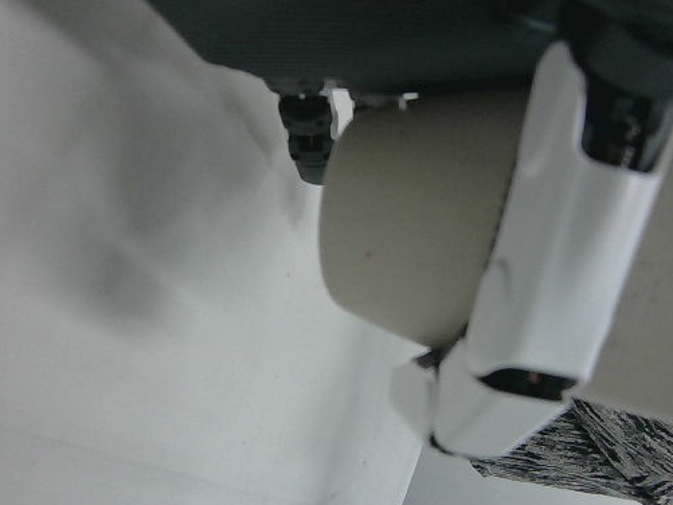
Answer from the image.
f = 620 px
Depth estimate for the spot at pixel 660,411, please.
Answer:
0.094 m
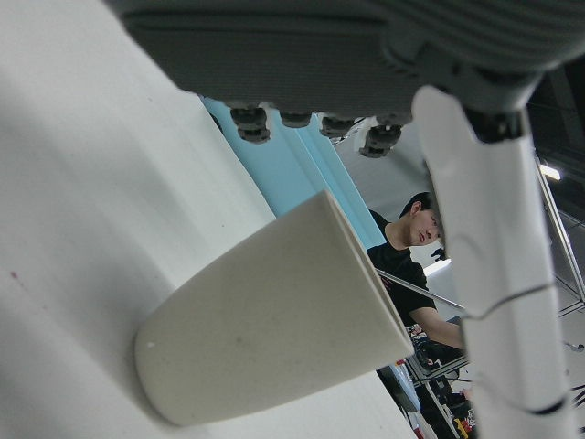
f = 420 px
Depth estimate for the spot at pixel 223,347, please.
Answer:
0.162 m
